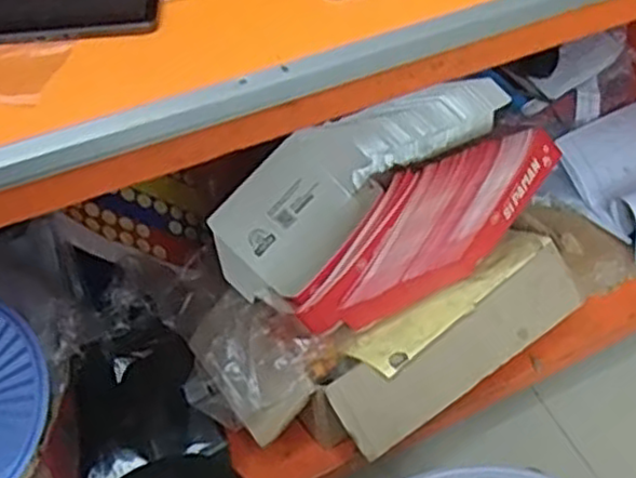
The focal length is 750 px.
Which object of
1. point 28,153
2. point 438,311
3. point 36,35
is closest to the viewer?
point 28,153

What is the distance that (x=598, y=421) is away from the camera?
134.3 cm

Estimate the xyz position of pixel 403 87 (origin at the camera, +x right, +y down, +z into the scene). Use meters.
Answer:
(0.067, -0.119, 0.579)

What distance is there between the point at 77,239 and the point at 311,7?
24.06 inches

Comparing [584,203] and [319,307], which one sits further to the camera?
[584,203]

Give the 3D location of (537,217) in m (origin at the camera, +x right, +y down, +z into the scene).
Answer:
(0.358, -0.034, 1.200)

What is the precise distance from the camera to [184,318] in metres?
1.030

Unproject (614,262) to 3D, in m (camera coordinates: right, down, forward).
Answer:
(0.496, 0.039, 1.219)

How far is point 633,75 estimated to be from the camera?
4.670 feet

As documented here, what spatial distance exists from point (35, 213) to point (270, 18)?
8.93 inches

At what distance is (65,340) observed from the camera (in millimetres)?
904

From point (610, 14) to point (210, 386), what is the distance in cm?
65.0

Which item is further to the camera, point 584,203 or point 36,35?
point 584,203

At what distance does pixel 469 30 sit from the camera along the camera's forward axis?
554 mm

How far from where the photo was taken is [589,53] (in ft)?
4.459

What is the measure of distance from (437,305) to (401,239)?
118 millimetres

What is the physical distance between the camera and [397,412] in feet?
3.132

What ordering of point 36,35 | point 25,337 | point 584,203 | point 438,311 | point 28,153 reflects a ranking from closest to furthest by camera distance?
point 28,153, point 36,35, point 25,337, point 438,311, point 584,203

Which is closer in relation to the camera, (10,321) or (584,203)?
(10,321)

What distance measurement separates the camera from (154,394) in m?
1.026

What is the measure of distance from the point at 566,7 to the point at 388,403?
55.4cm

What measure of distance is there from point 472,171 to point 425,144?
147 mm

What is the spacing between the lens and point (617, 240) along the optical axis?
121.8 centimetres
